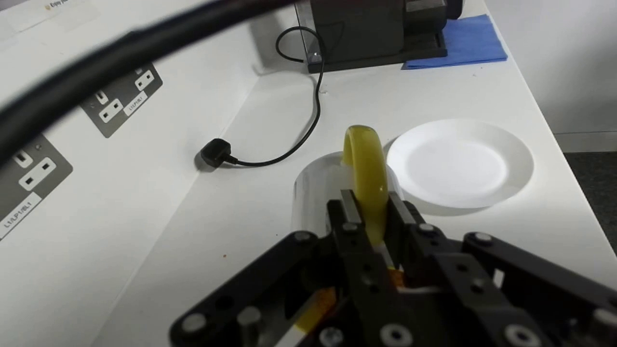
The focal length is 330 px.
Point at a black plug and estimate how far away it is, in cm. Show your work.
Location: (215, 153)
Edge pixels: (203, 160), (230, 148)
Size in pixels = √((230 - 203)² + (160 - 148)²) = 30 px
Real size ≈ 5.1 cm
Distance from the camera = focal length × real size / size in pixels = 330 × 5.1 / 30 = 56.1 cm
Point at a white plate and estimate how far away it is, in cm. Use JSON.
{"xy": [459, 162], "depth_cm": 48.3}
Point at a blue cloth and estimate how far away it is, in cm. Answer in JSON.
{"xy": [474, 47], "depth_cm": 71.6}
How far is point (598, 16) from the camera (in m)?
1.169
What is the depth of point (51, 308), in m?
0.362
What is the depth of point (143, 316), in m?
0.414
